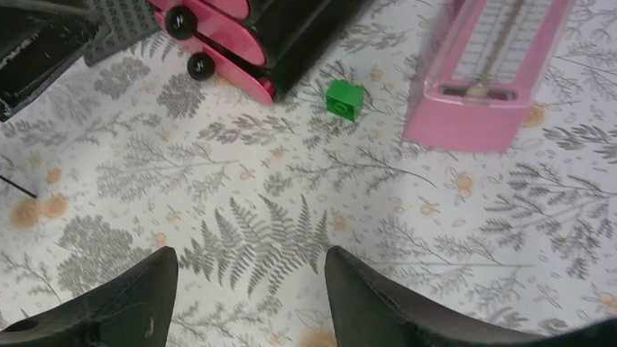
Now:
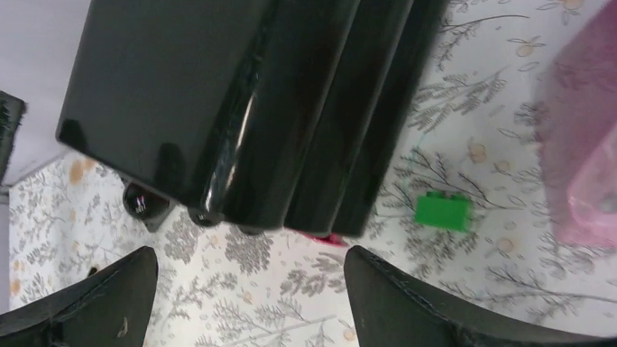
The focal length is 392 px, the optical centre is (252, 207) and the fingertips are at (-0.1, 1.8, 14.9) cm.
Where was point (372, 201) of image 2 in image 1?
[294, 84]
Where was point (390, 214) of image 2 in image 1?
[305, 99]
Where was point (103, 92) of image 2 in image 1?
out of view
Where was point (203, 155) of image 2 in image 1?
out of view
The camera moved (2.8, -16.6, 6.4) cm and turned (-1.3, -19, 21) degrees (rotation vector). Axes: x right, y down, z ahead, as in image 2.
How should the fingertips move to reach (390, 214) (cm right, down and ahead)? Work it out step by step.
Match in image 1: (305, 99)
Lens distortion: small
With the camera's turn undone = (305, 99) rotated by (1.3, 19, -21) degrees = (396, 41)
Disparity in y = 41 - 214 = -173 px
Pixels from centre = 41 - 207 = -166 px
Depth = (focal length × move down - pixels from centre × move ahead) / disparity = (392 × (-16.6) - (-166) × 6.4) / (-173) = (-6507.2 - (-1062.4)) / (-173) = -5444.8 / (-173) = 31.5 cm
Right of the camera = (x - centre x) × depth / focal length = (390 - 252) × 31.5 / 392 = 11.1 cm
Down from the camera = (y - centre y) × depth / focal length = (214 - 207) × 31.5 / 392 = 0.6 cm
From the fingertips = (right, down, depth) - fingertips = (11.1, 0.6, 31.5) - (-0.1, 1.8, 14.9) = (11.2, -1.2, 16.6) cm
Between the fingers? no
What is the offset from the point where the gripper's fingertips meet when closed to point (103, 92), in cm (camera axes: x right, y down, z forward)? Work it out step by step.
Match in image 1: out of view, so can't triangulate
Estimated depth ≈ 24.2 cm
Right of the camera = (x - centre x) × depth / focal length = (103 - 252) × 24.2 / 392 = -9.2 cm
Down from the camera = (y - centre y) × depth / focal length = (92 - 207) × 24.2 / 392 = -7.1 cm
From the fingertips = (right, down, depth) - fingertips = (-9.2, -7.1, 24.2) - (-0.1, 1.8, 14.9) = (-9.1, -8.9, 9.3) cm
Between the fingers? no
